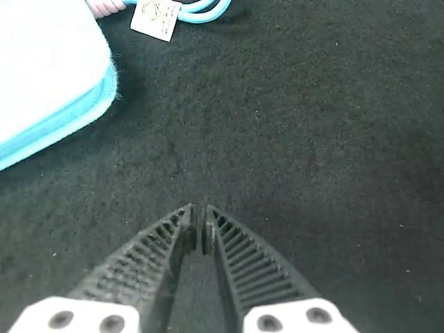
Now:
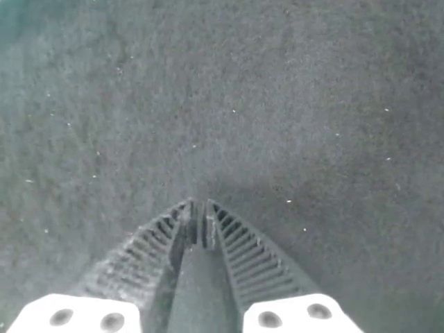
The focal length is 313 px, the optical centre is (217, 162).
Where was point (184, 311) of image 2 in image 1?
out of view
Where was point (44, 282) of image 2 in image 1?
out of view
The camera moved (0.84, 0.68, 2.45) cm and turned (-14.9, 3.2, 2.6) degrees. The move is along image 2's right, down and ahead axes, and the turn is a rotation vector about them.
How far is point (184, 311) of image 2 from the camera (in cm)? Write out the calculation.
Same point in image 1: out of view, so can't triangulate
Estimated depth ≈ 13.3 cm
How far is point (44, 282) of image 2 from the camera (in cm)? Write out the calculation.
Same point in image 1: out of view, so can't triangulate
Estimated depth ≈ 13.5 cm
